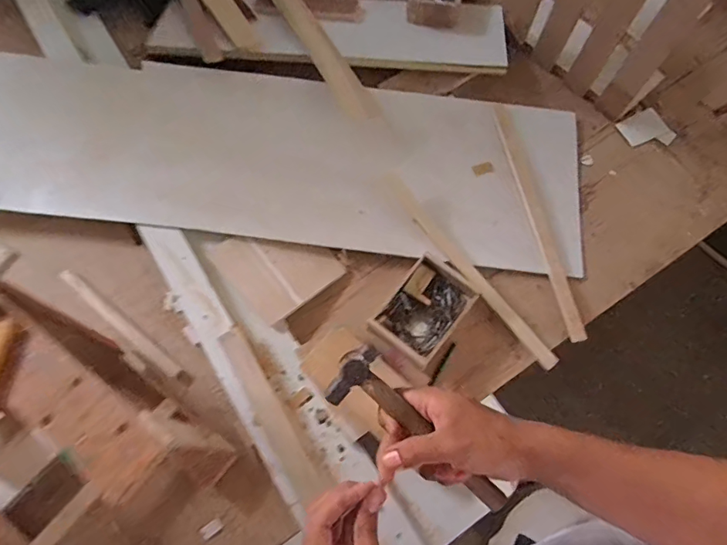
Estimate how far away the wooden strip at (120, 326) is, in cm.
70.0
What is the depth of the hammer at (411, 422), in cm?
41.9
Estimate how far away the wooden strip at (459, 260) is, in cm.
71.2
